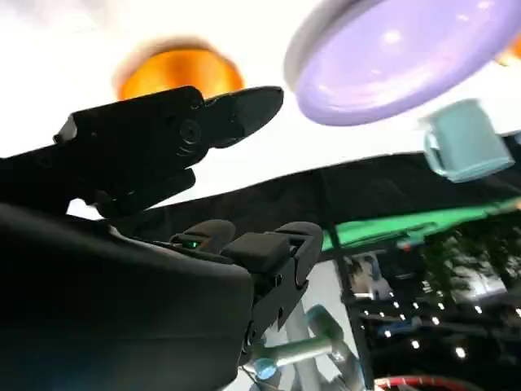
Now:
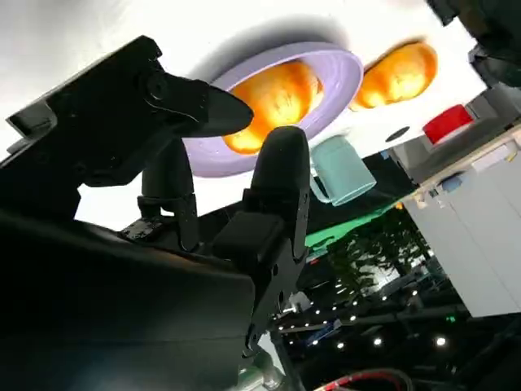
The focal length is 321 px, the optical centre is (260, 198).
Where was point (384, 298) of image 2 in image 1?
[477, 308]
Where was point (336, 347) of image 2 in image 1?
[410, 344]
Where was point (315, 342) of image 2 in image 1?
[387, 333]
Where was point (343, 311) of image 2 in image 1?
[426, 311]
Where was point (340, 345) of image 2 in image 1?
[414, 344]
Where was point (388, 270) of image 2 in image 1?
[490, 278]
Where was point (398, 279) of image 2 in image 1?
[500, 291]
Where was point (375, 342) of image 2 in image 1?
[456, 351]
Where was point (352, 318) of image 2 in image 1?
[434, 319]
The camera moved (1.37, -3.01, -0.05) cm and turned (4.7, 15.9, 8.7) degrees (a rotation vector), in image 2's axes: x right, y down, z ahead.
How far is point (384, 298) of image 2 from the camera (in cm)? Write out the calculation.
In image 1: (477, 308)
Lens distortion: small
Without the rotation = (477, 308) rotated by (-4.7, -15.9, -8.7) degrees = (383, 297)
Parallax in x = 383 − 384 = -1 px, too small to triangulate
Depth ≈ 443.7 cm
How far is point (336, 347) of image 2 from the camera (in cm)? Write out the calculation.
In image 1: (410, 344)
Lens distortion: small
Without the rotation = (410, 344) rotated by (-4.7, -15.9, -8.7) degrees = (336, 345)
Parallax in y = 345 − 347 = -2 px, too small to triangulate
Depth ≈ 463.6 cm
